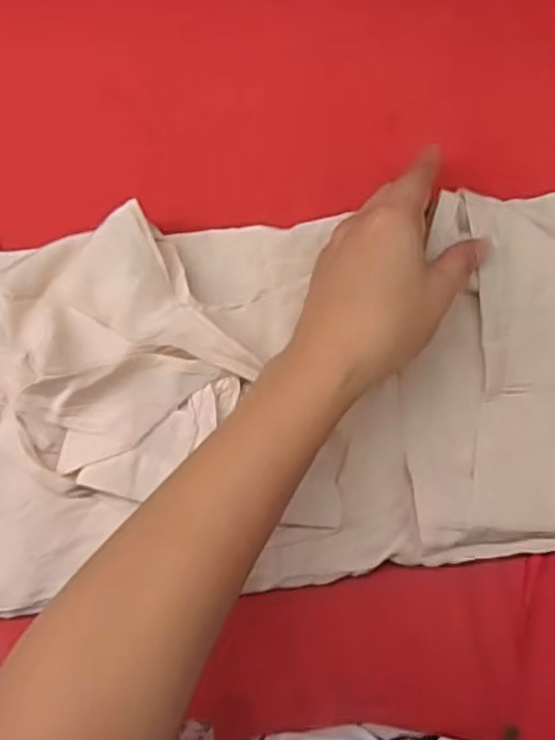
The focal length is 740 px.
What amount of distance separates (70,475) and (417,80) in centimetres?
30.7

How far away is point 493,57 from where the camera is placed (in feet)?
1.48

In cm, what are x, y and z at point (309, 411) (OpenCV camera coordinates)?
(1.3, 1.8, 31.4)

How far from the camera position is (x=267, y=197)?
0.44 meters

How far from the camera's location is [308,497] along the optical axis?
1.312 feet

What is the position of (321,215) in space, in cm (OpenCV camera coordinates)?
(2.5, -8.9, 43.4)

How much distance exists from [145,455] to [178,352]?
57mm

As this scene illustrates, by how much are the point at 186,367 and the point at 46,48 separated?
0.23 m

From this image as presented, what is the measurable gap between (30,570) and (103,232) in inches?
7.30

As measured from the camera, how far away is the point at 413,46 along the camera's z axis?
0.45 m

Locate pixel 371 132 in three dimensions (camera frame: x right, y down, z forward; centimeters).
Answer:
(5.6, -14.1, 44.7)

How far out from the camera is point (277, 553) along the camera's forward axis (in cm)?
39.7

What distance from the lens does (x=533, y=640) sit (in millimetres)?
406

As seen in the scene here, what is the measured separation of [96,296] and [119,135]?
114 mm

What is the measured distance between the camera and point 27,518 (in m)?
0.39

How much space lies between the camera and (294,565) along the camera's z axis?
397 mm

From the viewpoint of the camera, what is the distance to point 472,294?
40.4 centimetres

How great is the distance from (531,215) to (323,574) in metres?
0.23
